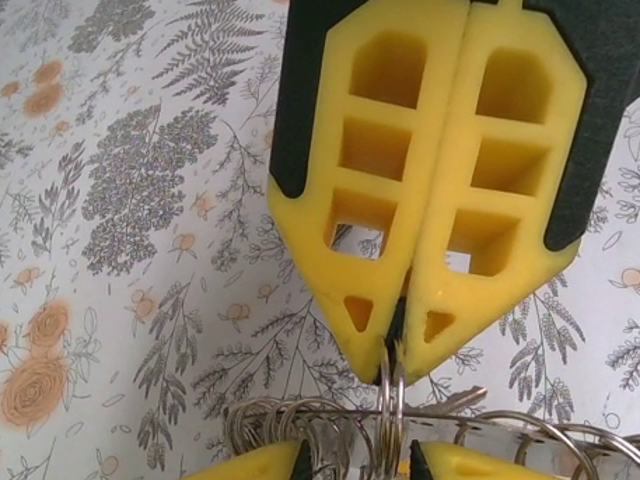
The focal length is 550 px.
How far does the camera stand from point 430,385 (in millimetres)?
246

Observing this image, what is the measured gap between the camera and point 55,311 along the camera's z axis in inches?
13.67

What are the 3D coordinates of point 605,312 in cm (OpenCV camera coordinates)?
(13.0, 3.3, 23.8)

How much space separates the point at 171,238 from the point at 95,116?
167 millimetres

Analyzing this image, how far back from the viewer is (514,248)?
86 millimetres

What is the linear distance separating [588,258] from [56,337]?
30.4 centimetres

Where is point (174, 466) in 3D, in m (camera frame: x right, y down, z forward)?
(-0.071, 0.110, 0.264)

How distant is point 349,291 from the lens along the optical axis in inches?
3.57

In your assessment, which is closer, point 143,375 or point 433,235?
point 433,235

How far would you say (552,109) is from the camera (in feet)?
0.270

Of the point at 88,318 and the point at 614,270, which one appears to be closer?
the point at 614,270

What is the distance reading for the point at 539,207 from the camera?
0.276 ft

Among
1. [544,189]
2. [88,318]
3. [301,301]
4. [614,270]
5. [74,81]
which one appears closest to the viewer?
[544,189]

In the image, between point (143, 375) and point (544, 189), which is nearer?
point (544, 189)

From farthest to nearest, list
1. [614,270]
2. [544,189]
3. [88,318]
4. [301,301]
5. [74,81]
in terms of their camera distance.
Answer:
[74,81], [88,318], [301,301], [614,270], [544,189]

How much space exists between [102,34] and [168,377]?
0.373 meters

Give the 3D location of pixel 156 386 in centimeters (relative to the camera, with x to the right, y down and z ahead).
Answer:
(-8.7, 7.9, 29.3)

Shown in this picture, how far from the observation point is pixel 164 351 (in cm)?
30.4

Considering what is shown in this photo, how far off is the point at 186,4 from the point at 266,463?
508 mm

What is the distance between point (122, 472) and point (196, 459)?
0.041 meters

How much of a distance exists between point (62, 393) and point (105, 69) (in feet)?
0.980

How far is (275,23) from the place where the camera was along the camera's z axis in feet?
1.477

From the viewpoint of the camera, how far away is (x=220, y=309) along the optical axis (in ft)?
1.010
